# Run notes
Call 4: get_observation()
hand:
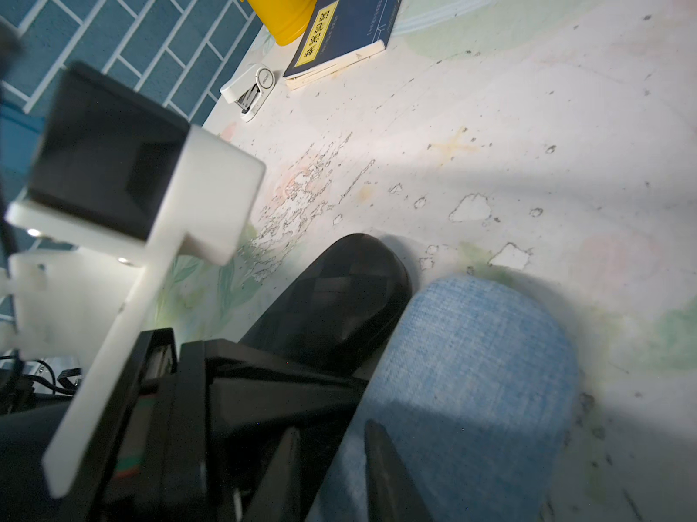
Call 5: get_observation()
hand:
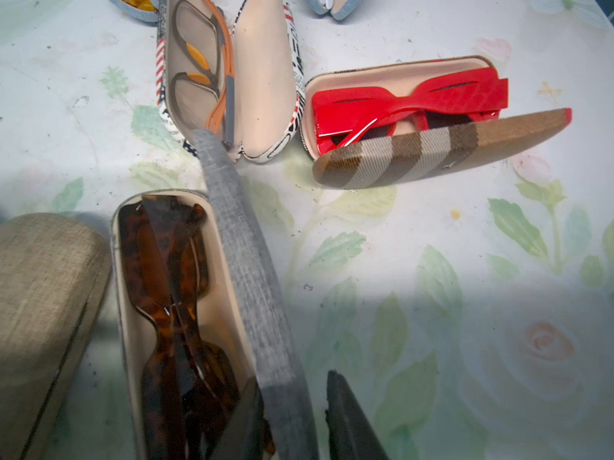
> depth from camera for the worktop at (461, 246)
Roughly 0.194 m
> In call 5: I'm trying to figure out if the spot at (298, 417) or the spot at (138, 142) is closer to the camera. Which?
The spot at (298, 417)
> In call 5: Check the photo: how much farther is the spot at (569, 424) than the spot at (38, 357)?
Roughly 0.046 m
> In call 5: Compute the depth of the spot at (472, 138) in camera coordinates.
Roughly 0.161 m
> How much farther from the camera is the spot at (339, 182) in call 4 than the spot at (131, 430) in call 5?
0.111 m
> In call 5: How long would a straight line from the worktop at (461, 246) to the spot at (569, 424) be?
Roughly 0.113 m
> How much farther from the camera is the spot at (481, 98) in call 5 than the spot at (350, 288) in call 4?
0.037 m
